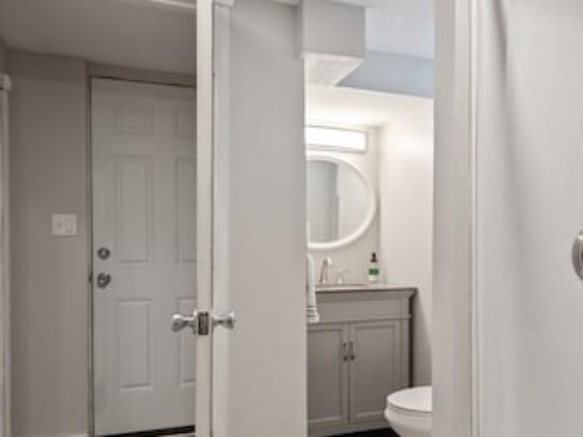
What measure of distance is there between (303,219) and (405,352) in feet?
4.53

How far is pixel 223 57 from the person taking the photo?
7.27ft

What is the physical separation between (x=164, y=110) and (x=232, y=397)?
1.87 meters

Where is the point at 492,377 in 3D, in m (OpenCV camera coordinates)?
(0.56, 0.44, 1.43)

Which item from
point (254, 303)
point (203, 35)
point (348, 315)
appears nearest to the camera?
point (203, 35)

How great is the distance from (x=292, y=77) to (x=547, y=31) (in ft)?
3.44

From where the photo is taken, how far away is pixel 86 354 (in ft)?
10.2

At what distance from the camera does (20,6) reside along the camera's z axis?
256 centimetres

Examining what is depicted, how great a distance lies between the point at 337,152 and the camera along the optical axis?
12.1ft

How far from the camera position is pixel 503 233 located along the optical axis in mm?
1485

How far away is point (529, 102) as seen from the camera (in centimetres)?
153

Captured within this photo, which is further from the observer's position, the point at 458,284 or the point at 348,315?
the point at 348,315

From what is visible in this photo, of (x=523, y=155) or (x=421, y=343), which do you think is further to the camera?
(x=421, y=343)

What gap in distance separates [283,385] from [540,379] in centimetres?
107

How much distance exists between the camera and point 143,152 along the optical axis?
10.8ft

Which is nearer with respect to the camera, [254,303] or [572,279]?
[572,279]

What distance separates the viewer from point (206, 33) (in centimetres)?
138

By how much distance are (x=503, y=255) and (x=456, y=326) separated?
244mm

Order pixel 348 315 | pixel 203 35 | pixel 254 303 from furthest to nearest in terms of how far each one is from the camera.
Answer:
pixel 348 315
pixel 254 303
pixel 203 35

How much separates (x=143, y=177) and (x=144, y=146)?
18 centimetres

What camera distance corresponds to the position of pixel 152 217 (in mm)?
3305

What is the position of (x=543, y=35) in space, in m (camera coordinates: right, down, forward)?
(0.75, -0.54, 1.56)

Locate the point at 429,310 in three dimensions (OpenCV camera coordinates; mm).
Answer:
(818, 546, 3105)
